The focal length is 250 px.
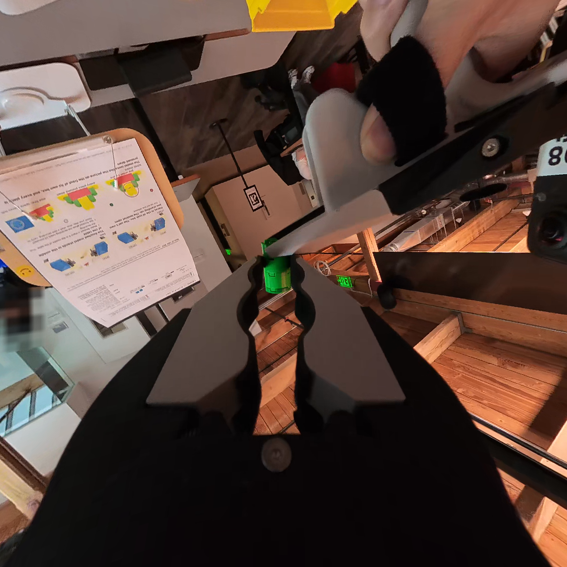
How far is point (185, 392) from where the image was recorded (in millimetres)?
66

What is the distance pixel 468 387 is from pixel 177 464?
10.649ft

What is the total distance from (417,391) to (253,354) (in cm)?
4.6

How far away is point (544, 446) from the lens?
75.06 inches

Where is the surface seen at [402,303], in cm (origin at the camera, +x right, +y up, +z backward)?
(181.3, -31.1, -385.8)

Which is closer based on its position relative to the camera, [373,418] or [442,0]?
[373,418]

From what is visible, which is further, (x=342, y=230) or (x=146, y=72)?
(x=146, y=72)

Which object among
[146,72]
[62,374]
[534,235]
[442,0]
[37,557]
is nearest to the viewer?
[37,557]

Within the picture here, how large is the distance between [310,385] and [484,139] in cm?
10.2

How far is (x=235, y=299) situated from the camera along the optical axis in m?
0.10

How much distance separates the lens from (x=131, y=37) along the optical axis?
0.45 metres

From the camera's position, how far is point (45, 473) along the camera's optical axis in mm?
3473

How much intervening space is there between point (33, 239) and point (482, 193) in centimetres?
349.9

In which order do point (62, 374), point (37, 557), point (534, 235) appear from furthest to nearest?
point (62, 374) > point (534, 235) > point (37, 557)

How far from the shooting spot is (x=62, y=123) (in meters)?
1.77

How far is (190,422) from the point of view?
0.202ft

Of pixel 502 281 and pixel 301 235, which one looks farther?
pixel 502 281

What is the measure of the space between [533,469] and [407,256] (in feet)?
7.65

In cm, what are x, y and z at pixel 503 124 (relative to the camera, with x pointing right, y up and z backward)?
(7.4, 5.3, -8.5)

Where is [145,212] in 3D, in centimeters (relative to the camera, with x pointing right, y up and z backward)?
(-31.4, 16.1, -56.5)

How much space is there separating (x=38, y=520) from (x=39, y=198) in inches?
23.96

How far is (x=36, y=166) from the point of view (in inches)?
17.02

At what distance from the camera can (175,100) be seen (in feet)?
7.02
